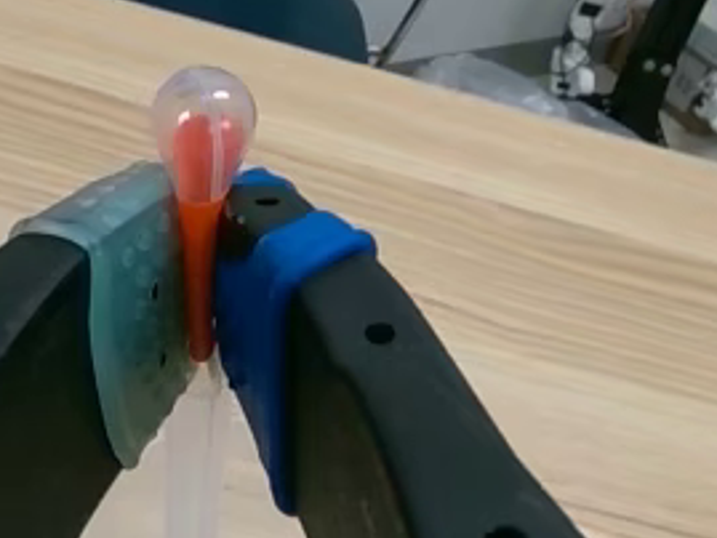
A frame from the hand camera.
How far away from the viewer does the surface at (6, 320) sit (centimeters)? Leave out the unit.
8.7
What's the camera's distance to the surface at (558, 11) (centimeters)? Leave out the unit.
194.6
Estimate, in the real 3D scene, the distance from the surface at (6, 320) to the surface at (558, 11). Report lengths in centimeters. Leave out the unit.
196.4
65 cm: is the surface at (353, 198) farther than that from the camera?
nope
